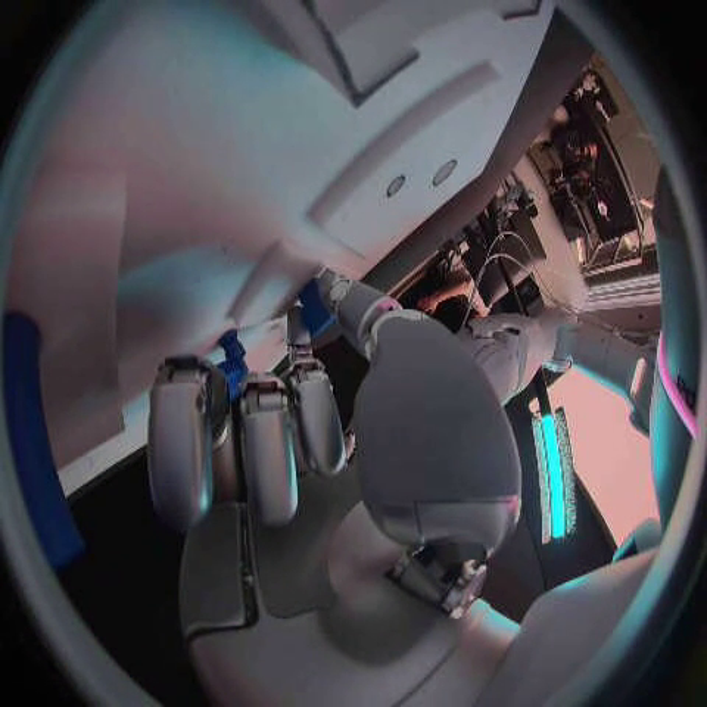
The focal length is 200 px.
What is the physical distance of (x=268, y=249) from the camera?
85mm

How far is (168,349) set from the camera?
80 millimetres

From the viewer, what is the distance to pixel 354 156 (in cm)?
6.9

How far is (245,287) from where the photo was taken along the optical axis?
94 mm

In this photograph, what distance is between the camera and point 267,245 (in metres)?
0.082

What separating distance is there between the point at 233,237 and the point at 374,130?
0.066 meters

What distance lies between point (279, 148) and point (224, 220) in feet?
0.089

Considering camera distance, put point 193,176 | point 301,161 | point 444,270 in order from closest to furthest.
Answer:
point 193,176
point 301,161
point 444,270

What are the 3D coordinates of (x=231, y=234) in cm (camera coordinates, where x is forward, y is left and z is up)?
(6.4, 4.4, 3.6)

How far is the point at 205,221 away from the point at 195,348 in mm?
74

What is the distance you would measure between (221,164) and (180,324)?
6.5 centimetres

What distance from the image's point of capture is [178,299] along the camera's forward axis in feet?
0.211

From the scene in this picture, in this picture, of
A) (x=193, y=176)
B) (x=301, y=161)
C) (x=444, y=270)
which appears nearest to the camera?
(x=193, y=176)

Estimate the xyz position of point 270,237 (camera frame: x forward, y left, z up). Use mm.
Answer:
(80, 35, 41)

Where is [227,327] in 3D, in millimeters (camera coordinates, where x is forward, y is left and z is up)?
(113, 76, 13)

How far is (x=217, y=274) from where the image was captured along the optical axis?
0.239 feet

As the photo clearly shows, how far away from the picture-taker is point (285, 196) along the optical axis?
67 mm

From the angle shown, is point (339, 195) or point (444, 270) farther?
point (444, 270)

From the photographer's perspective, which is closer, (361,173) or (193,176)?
(193,176)

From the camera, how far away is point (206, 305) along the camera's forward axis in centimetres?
8.2

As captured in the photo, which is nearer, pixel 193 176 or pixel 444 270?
pixel 193 176

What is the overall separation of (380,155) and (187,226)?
77 millimetres
